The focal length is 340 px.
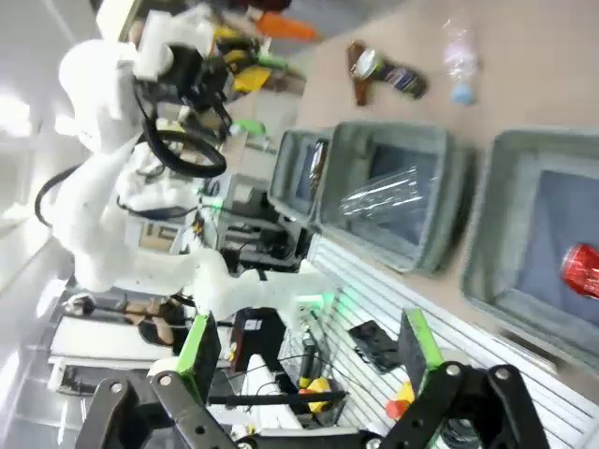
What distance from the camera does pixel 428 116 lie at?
1.869ft

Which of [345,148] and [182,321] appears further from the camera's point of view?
[182,321]

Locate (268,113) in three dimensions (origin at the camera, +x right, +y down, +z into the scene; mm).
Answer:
(-242, -890, 2440)

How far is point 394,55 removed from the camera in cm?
67.5

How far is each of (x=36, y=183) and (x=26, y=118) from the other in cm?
79.1

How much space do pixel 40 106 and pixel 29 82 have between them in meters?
0.396

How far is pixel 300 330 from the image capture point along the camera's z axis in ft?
3.294

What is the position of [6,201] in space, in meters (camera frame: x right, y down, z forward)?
(-2.452, -0.254, 2.058)

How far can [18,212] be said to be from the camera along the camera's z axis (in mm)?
2324

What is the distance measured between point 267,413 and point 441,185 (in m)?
0.918

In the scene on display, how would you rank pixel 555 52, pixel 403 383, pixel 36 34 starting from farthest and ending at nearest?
pixel 36 34, pixel 403 383, pixel 555 52

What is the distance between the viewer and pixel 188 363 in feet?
0.348

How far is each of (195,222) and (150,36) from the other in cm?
251.9

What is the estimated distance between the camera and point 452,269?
0.480 meters

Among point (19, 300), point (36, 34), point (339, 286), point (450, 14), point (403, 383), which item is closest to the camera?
point (450, 14)

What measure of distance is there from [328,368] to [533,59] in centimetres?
90.4

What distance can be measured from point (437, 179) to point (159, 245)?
3035 mm

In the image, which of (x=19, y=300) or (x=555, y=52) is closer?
(x=555, y=52)

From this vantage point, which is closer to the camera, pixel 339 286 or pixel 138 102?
pixel 138 102

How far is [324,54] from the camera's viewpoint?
0.988m

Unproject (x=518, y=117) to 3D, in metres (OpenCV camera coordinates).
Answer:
(0.313, -0.165, 0.399)

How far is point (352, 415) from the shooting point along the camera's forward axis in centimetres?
80.5

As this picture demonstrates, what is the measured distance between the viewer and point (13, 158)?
205.6 centimetres
